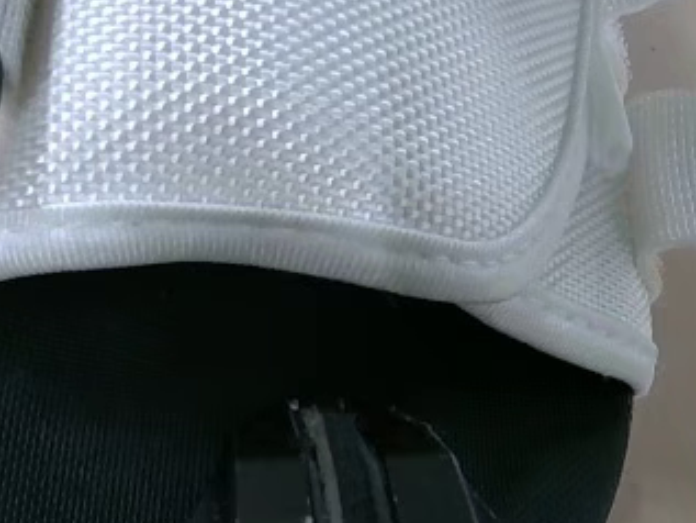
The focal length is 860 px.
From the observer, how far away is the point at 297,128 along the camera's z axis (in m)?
0.088

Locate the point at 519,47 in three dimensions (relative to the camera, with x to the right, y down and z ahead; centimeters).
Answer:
(2.2, -2.8, 12.0)

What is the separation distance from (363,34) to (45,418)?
5.4 cm

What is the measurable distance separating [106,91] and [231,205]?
0.017 m

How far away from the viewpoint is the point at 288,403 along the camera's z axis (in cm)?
9.9

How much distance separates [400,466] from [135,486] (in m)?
0.034

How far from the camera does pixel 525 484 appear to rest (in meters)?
0.117

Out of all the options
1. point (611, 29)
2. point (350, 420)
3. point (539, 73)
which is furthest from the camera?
point (611, 29)

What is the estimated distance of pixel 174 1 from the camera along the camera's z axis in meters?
0.088

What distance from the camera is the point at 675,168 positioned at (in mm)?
131

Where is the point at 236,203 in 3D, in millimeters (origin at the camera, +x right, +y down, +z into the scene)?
(-11, -5, 82)

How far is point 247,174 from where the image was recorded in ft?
0.276

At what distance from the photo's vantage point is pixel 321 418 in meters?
0.077

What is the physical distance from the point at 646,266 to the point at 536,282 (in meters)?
0.033

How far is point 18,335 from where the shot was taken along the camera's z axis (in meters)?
0.089

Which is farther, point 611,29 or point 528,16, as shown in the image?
point 611,29

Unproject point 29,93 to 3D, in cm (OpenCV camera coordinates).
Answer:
(-3.2, -1.7, 8.4)

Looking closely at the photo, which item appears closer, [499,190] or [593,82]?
[499,190]

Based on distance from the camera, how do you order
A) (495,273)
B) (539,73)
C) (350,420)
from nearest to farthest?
(350,420) < (495,273) < (539,73)

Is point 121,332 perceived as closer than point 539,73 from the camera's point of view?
Yes

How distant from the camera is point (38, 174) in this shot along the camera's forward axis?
3.18 inches

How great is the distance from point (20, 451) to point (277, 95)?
45 mm
